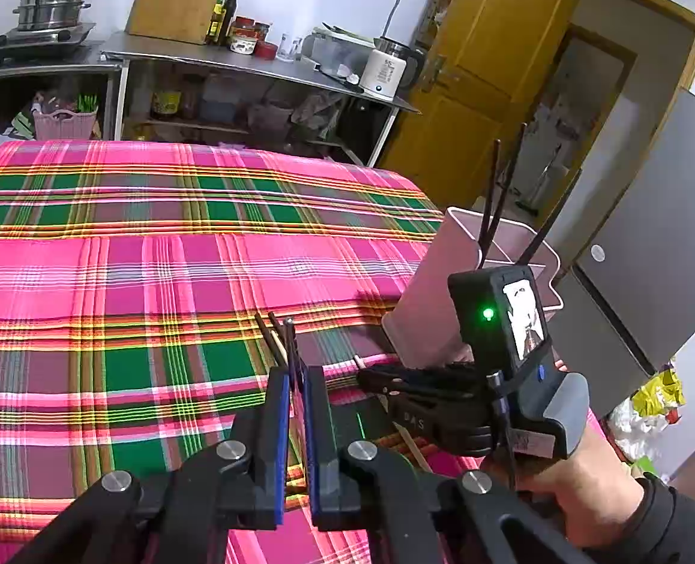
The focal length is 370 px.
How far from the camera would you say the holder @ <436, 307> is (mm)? 321 mm
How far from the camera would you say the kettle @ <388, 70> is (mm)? 1205 mm
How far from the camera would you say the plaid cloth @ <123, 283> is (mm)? 280 mm
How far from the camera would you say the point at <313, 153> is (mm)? 1460 mm
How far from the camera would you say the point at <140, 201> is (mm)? 365 mm
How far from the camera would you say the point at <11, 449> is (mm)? 142 mm
